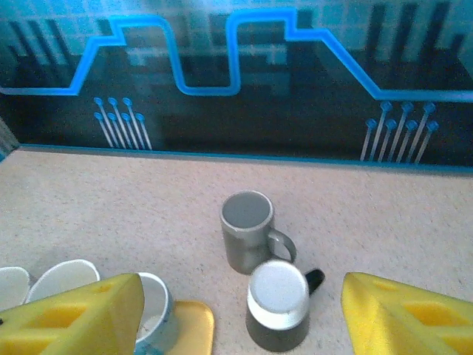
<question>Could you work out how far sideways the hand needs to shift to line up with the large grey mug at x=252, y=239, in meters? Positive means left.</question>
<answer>-0.017</answer>
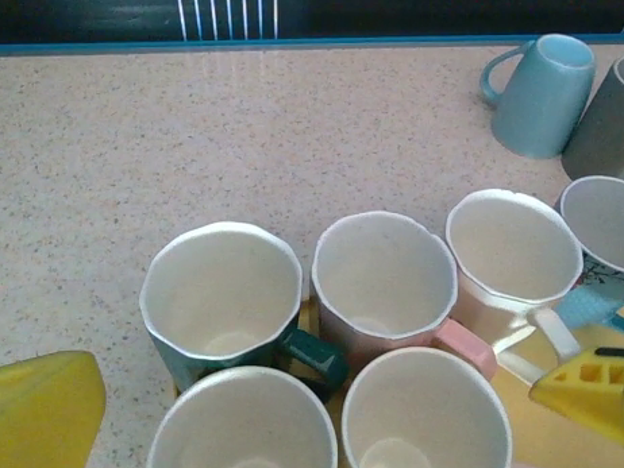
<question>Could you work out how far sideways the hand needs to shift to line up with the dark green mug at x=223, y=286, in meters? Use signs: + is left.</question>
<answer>+0.083</answer>
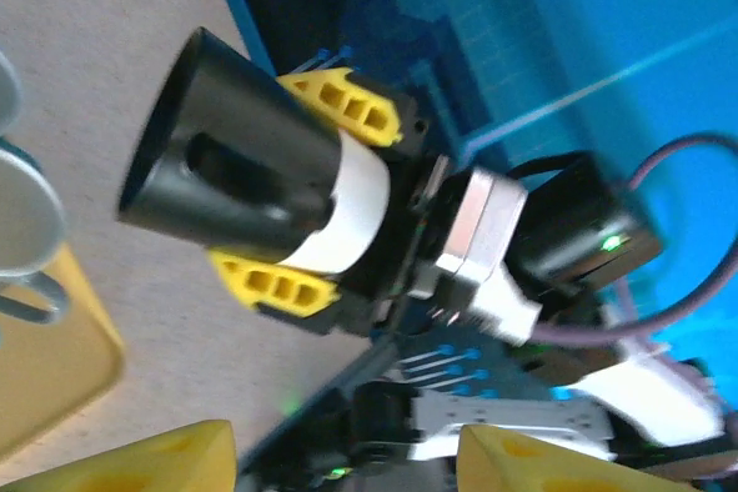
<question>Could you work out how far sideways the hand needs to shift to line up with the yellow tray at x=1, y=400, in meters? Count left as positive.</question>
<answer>+0.237</answer>
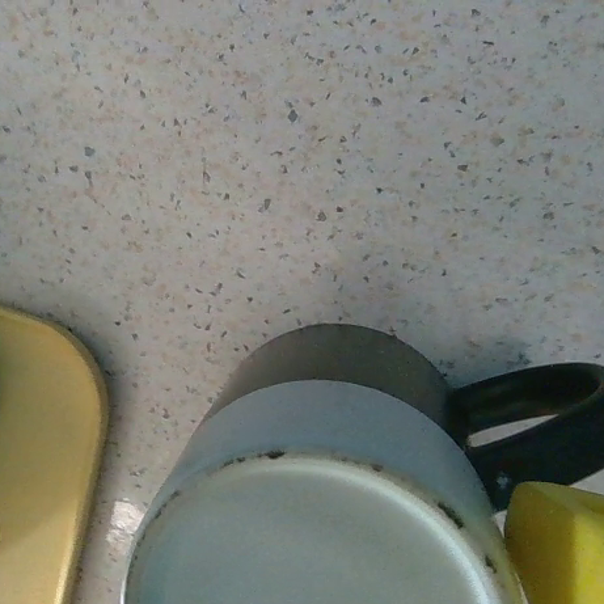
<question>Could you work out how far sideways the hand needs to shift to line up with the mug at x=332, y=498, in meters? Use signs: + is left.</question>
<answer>-0.013</answer>
